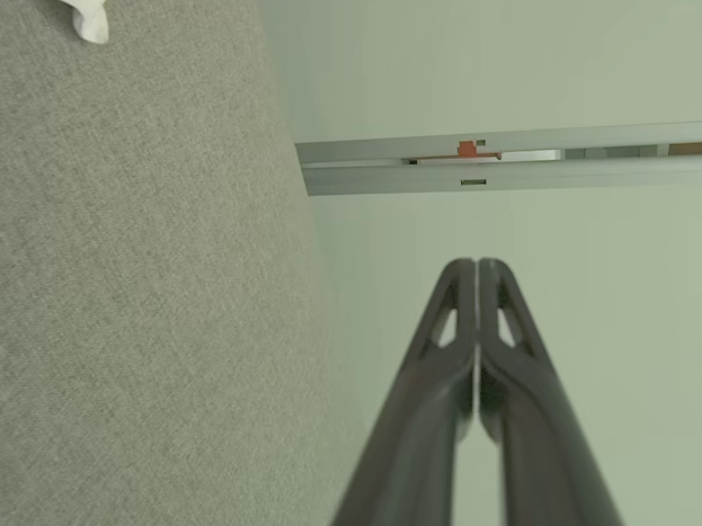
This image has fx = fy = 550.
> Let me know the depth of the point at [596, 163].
The estimated depth of the point at [596, 163] from the camera is 69.9 centimeters.
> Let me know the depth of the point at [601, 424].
The estimated depth of the point at [601, 424] from the camera is 95.3 centimeters.
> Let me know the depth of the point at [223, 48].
The estimated depth of the point at [223, 48] from the camera is 32.4 centimeters.
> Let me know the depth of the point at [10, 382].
The estimated depth of the point at [10, 382] from the camera is 19.1 centimeters.
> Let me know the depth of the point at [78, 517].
The estimated depth of the point at [78, 517] from the camera is 21.5 centimeters.
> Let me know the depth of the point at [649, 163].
The estimated depth of the point at [649, 163] from the camera is 68.4 centimeters.
